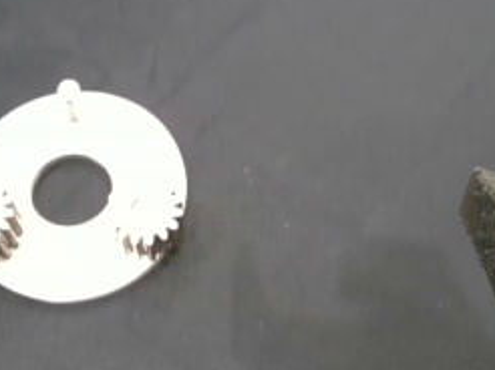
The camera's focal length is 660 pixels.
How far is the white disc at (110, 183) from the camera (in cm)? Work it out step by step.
True span ~ 10.5 cm
Endpoints: (11, 203), (183, 169)
Span in pixels = sqrt((183 - 11)**2 + (203 - 169)**2) = 175 px
Distance from the camera = focal length * true span / span in pixels = 660 * 10.5 / 175 = 39.6 cm
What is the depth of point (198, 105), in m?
0.42
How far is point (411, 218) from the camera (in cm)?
37.8
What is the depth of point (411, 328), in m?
0.35
